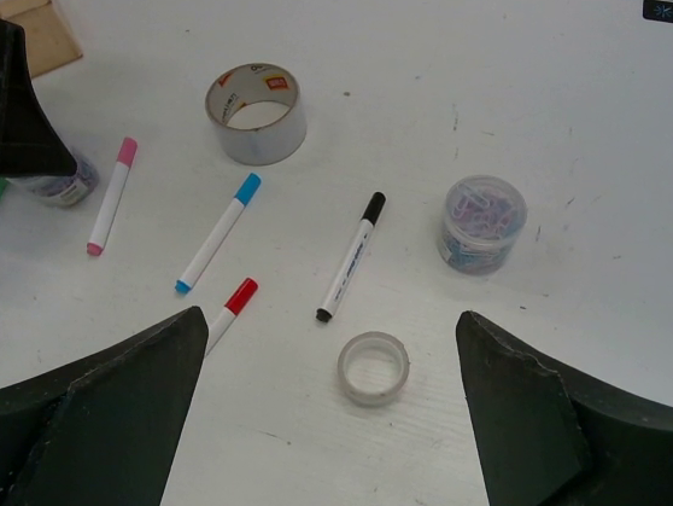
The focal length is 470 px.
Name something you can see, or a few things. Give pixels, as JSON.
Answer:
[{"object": "silvery tape ring", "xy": [256, 112]}, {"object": "small clear tape roll", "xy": [373, 367]}]

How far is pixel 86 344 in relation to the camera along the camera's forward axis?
14.72 inches

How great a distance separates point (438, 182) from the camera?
16.40 inches

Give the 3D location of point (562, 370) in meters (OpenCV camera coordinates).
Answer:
(0.047, 0.024, 0.095)

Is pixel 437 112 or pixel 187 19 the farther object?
pixel 187 19

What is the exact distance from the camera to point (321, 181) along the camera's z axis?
0.427 meters

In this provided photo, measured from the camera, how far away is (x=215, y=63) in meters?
0.510

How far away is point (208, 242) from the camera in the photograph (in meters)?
0.398

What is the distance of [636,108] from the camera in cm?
43.9

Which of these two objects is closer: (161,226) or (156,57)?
(161,226)

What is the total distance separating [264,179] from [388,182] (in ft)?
0.369

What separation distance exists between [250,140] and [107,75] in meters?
0.220

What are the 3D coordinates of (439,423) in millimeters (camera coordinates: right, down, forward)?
(72, 119, 324)

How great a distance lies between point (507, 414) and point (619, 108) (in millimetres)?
444

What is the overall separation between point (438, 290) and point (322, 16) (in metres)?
0.347

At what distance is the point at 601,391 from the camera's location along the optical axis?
8.2cm

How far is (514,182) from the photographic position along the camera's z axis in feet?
1.349

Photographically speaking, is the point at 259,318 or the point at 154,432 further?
the point at 259,318
